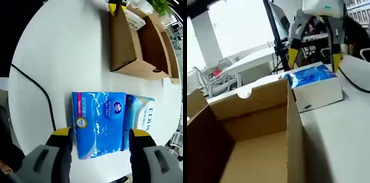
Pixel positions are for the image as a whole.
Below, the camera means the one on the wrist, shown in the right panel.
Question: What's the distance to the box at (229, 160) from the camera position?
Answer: 251 mm or so.

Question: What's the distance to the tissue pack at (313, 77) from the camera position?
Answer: 352 mm or so.

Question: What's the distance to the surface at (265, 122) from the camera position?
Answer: 295 mm or so.

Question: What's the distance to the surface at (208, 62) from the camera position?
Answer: 3975 mm or so.

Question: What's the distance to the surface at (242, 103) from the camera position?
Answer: 284 mm or so.

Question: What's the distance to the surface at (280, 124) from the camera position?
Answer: 295 mm or so.

